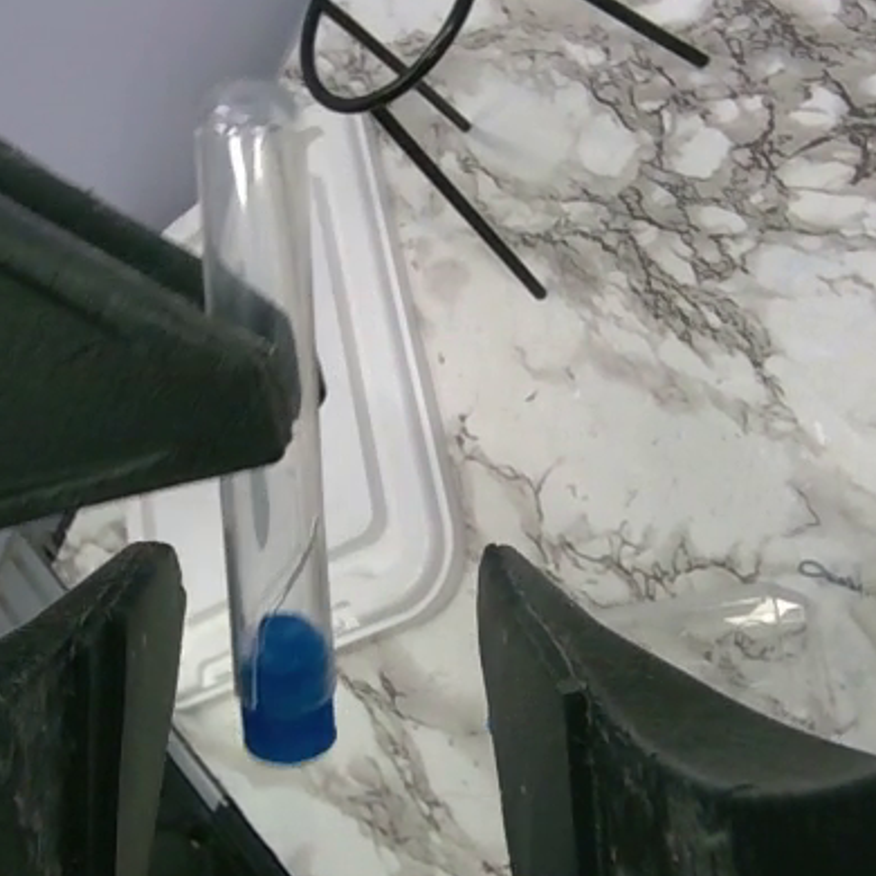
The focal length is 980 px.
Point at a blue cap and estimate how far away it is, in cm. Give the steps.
Location: (293, 679)
Opposite edges: (252, 688), (331, 688)
Size in pixels = 331 − 252 = 79 px
Real size ≈ 1.0 cm
Distance from the camera = focal length × real size ÷ size in pixels = 980 × 1.0 ÷ 79 = 12.4 cm
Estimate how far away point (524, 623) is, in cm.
10.7
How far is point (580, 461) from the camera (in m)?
0.389
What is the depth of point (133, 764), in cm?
11.5
